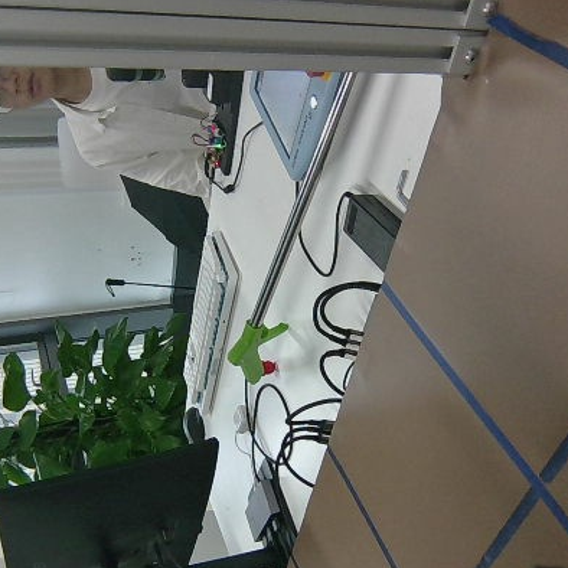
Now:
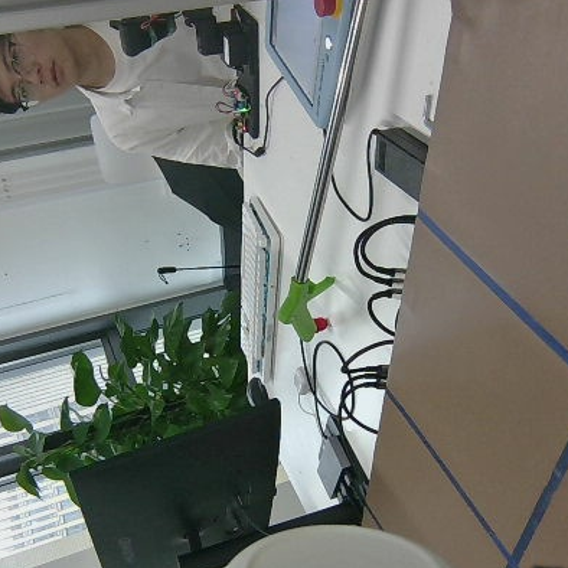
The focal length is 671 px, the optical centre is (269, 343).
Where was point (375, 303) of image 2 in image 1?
[327, 360]
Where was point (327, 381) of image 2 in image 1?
[268, 425]
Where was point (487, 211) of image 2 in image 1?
[451, 297]
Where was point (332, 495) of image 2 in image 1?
[257, 538]
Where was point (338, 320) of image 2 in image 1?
[285, 366]
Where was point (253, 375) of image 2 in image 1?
[191, 405]
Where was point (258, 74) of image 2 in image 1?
[238, 115]
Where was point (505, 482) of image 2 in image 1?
[434, 558]
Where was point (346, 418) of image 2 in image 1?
[282, 465]
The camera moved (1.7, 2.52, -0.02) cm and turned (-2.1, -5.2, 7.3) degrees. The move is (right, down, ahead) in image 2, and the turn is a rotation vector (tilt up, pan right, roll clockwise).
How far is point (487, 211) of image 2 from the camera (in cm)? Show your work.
Match in image 1: (451, 297)
Lens distortion: small
Without the rotation = (451, 297) rotated by (2.1, 5.2, -7.3) degrees = (510, 243)
Parallax in y = 243 - 211 = 32 px
Pixels from centre = 243 - 343 = -100 px
Depth = (focal length × move down - pixels from centre × move ahead) / parallax = (671 × 2.52 - (-100) × (-0.02)) / 32 = (1690.92 - 2) / 32 = 1688.92 / 32 = 52.8 cm
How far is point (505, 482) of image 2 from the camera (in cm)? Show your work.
Match in image 1: (434, 558)
Lens distortion: small
Without the rotation = (434, 558) rotated by (2.1, 5.2, -7.3) degrees = (523, 510)
Parallax in y = 510 - 482 = 28 px
Pixels from centre = 510 - 343 = 167 px
Depth = (focal length × move down - pixels from centre × move ahead) / parallax = (671 × 2.52 - 167 × (-0.02)) / 28 = (1690.92 - (-3.34)) / 28 = 1694.26 / 28 = 60.5 cm
